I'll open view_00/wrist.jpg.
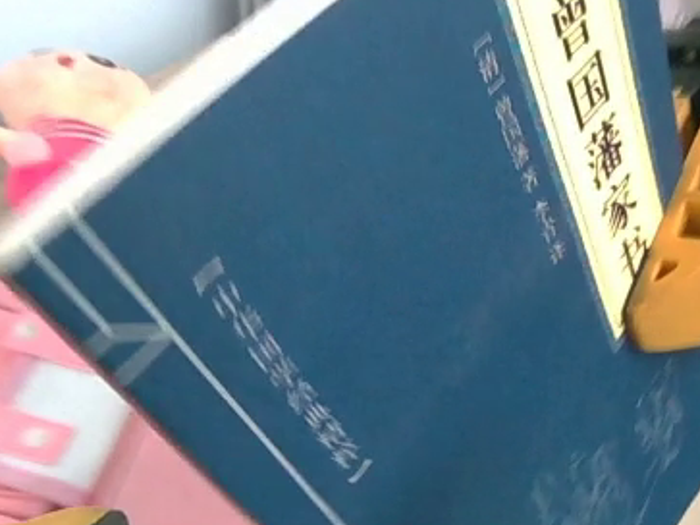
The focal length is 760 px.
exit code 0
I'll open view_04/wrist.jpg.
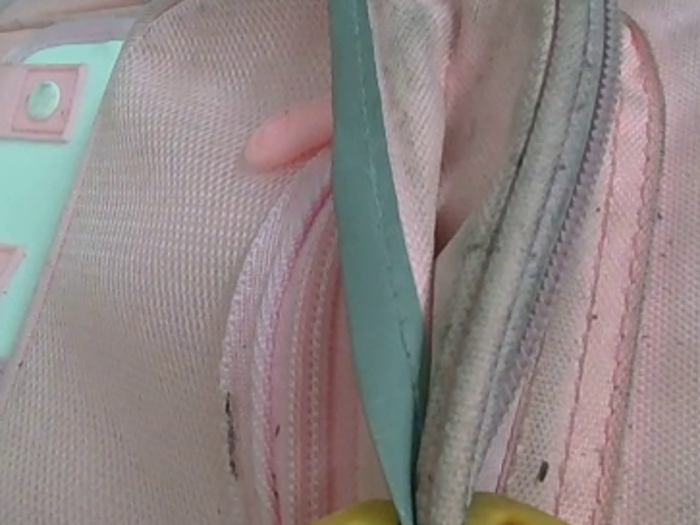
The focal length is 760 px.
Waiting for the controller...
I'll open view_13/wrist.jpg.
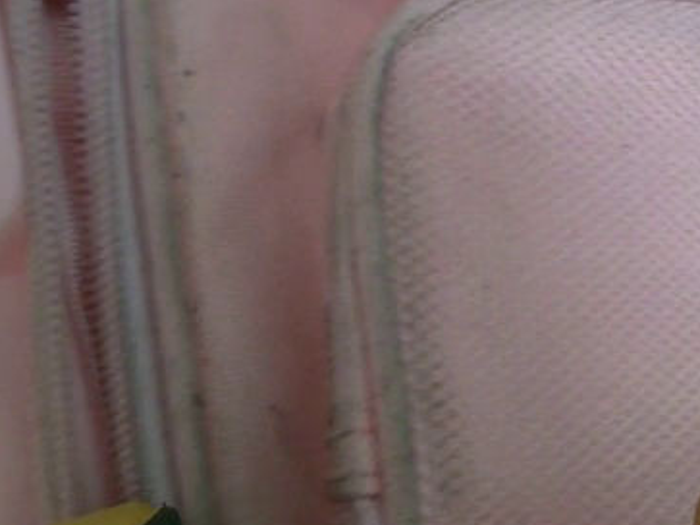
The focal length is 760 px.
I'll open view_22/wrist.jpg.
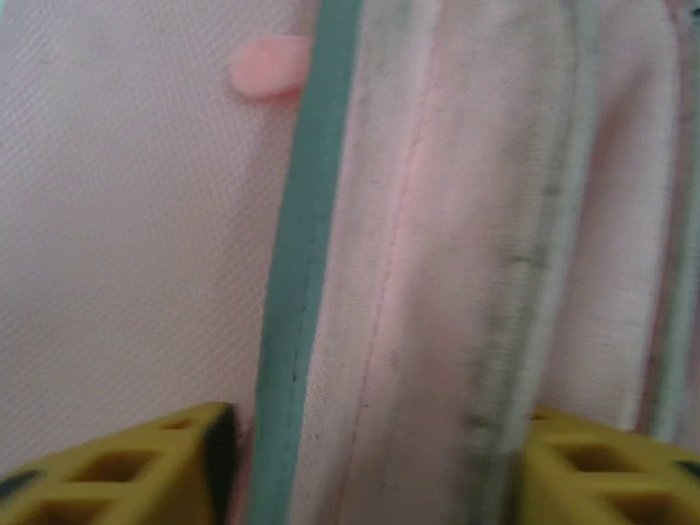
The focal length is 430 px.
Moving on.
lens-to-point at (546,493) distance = 0.061 m.
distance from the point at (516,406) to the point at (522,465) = 0.009 m.
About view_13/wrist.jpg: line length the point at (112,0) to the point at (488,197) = 0.060 m.
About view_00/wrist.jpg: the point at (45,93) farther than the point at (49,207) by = 0.526 m.
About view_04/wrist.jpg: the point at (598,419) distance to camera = 0.110 m.
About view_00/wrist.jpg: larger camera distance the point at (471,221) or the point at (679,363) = The point at (679,363).
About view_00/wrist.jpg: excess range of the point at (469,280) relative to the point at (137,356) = 0.034 m.
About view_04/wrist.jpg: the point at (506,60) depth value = 0.122 m.
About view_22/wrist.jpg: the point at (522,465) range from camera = 0.068 m.
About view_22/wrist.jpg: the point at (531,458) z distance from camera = 0.066 m.
